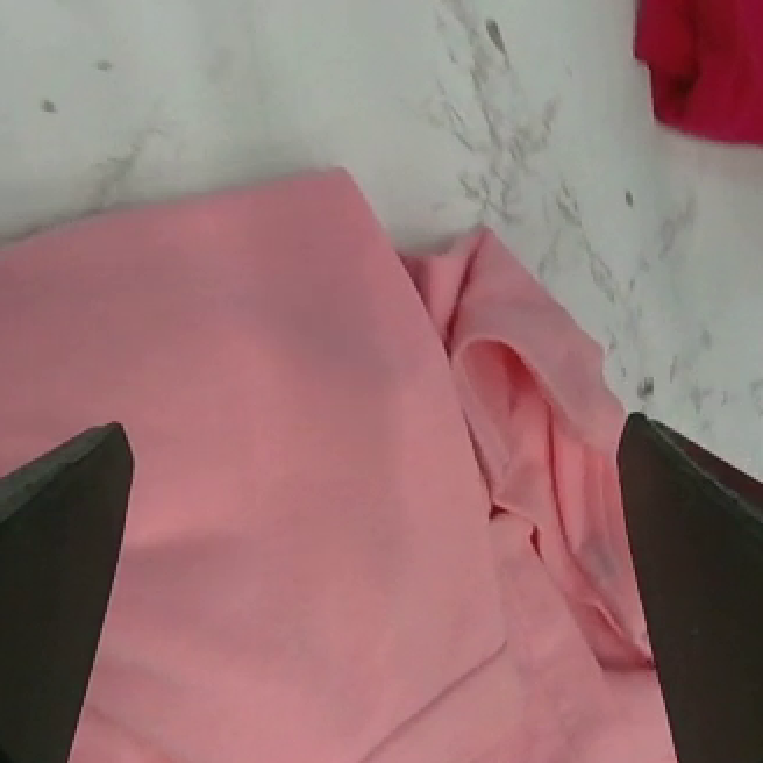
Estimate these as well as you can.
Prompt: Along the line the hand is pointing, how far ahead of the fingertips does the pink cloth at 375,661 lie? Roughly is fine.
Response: Close to 0.02 m.

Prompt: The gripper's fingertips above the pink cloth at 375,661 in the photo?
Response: Yes.

